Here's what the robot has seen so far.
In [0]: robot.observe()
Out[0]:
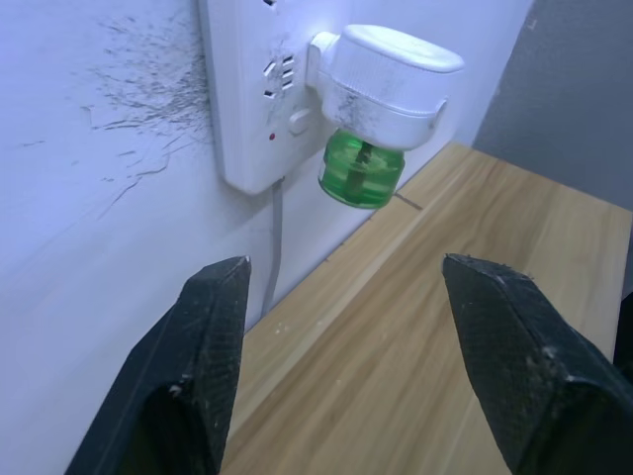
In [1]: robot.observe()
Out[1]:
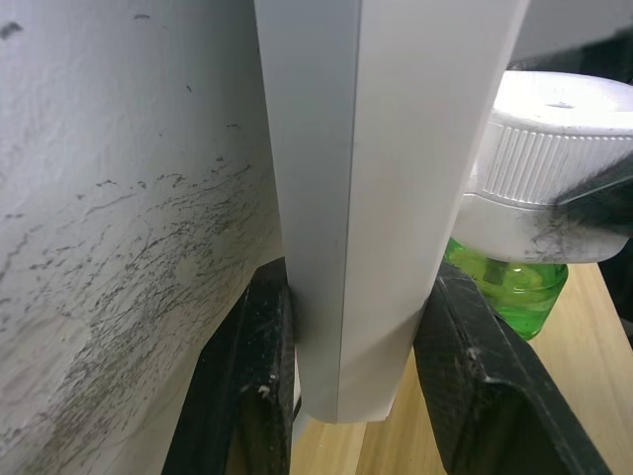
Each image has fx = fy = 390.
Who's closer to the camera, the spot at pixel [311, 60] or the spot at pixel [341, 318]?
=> the spot at pixel [311, 60]
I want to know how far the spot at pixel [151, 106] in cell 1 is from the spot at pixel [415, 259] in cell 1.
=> approx. 5.4 centimetres
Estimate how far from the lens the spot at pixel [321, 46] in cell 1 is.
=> approx. 5.0 centimetres
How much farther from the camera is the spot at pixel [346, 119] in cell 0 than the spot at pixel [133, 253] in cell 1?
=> 9.1 centimetres
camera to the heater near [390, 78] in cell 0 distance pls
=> approx. 15.3 centimetres
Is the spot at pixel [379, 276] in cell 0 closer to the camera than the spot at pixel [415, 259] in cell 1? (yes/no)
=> no
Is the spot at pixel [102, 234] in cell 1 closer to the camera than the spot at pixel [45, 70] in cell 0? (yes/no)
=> yes
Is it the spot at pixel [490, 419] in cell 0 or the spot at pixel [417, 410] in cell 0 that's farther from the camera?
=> the spot at pixel [417, 410] in cell 0
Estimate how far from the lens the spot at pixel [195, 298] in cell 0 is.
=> approx. 7.3 centimetres
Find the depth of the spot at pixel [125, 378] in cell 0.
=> approx. 6.0 centimetres
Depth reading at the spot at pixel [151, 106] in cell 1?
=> approx. 6.9 centimetres
